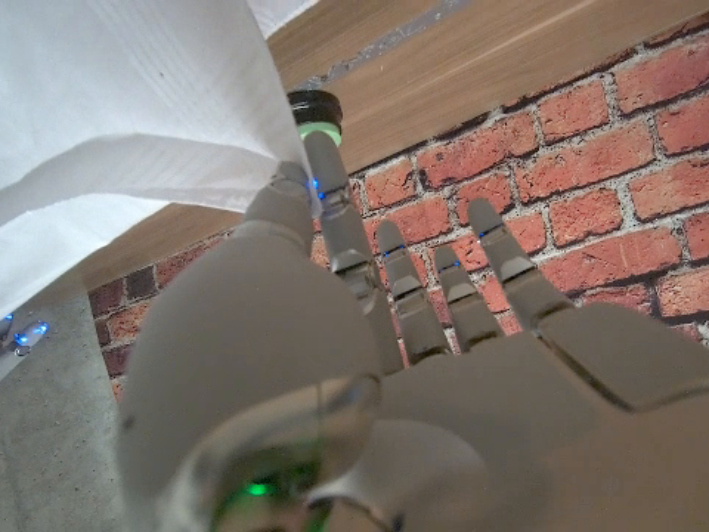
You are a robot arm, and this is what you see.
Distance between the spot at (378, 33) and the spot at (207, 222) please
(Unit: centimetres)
44.0
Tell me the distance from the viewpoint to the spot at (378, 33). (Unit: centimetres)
26.0
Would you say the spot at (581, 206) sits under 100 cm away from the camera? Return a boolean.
true
